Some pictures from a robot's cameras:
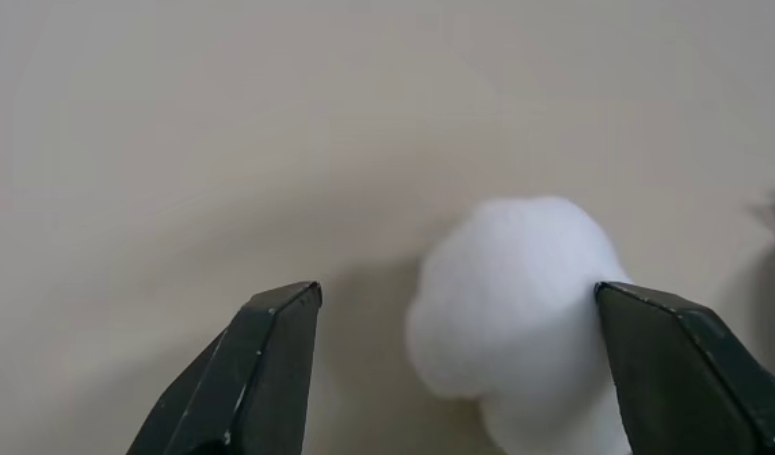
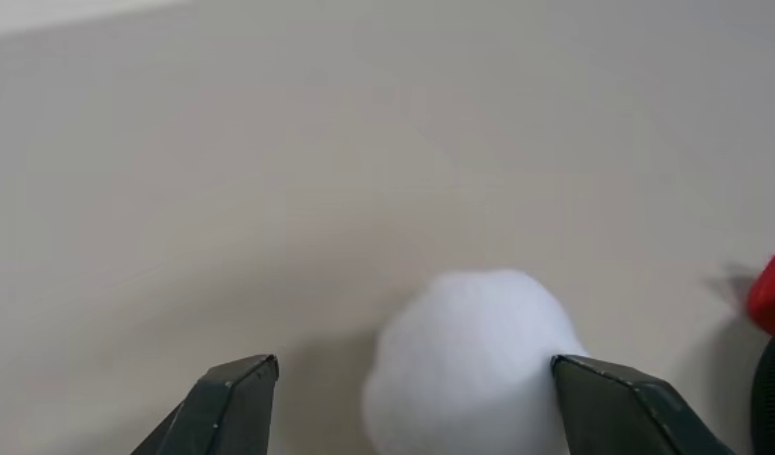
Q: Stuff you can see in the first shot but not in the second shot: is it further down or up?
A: down
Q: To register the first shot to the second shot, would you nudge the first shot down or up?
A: down
